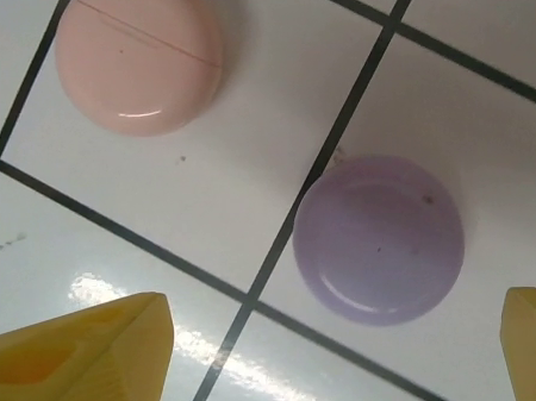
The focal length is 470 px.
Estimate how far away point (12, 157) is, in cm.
15.8
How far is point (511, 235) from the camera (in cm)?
14.6
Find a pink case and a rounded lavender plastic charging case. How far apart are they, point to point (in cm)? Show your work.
Pink case: at (138, 44), depth: about 13.3 cm
Rounded lavender plastic charging case: at (376, 226), depth: about 12.9 cm
Gap in the image plane: about 8.4 cm
Depth gap = 13.3 - 12.9 = 0.4 cm
Total distance = sqrt(gap in the image plane^2 + depth gap^2) = sqrt(8.4^2 + 0.4^2) = 8.4 cm
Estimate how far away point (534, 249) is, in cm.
14.5
